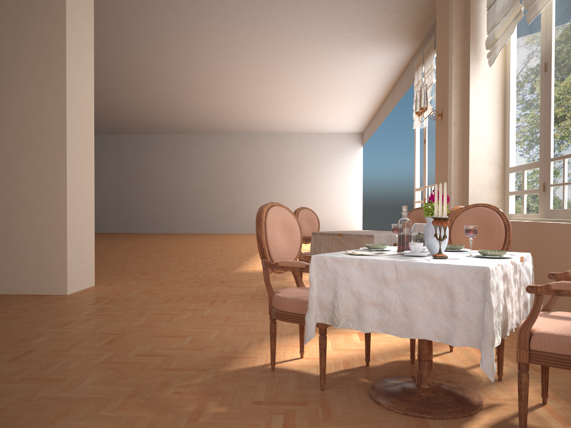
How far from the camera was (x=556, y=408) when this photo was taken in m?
2.20

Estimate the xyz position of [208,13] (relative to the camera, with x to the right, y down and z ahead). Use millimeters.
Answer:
(-1209, -3257, 7800)

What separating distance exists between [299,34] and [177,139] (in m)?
12.1

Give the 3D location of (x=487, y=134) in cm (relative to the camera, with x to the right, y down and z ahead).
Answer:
(203, -86, 497)

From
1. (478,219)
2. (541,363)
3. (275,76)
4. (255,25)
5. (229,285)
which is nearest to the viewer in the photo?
(541,363)

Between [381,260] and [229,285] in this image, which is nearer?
[381,260]

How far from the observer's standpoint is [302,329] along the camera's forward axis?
294cm

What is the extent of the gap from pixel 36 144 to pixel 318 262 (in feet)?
13.6

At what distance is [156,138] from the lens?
65.3 feet

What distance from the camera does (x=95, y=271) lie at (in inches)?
285

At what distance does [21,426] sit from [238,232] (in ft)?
58.4

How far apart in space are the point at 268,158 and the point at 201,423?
1797 cm

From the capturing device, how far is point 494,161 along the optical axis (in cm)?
497

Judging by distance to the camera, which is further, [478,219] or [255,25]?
[255,25]

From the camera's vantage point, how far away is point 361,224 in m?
19.6

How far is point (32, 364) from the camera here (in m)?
2.82

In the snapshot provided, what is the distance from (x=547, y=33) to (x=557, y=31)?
0.49ft

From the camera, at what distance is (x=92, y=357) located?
2956mm

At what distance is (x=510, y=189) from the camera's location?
483 cm

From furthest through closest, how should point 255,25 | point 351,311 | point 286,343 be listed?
point 255,25 > point 286,343 > point 351,311

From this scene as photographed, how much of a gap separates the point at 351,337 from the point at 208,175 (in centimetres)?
1696

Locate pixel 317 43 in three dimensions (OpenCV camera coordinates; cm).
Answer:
(59, -327, 915)

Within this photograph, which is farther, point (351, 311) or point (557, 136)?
point (557, 136)
